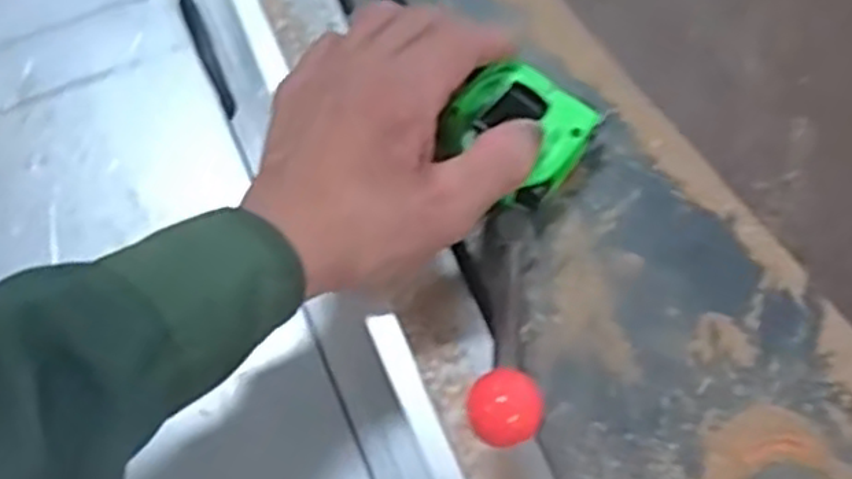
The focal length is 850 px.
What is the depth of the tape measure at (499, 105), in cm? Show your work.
Endpoints: (456, 91), (574, 170)
Real size ≈ 6.8 cm
Size in pixels = sqrt((574 - 456)^2 + (170 - 91)^2) = 142 px
Distance from the camera = focal length * real size / size in pixels = 850 * 6.8 / 142 = 40.7 cm
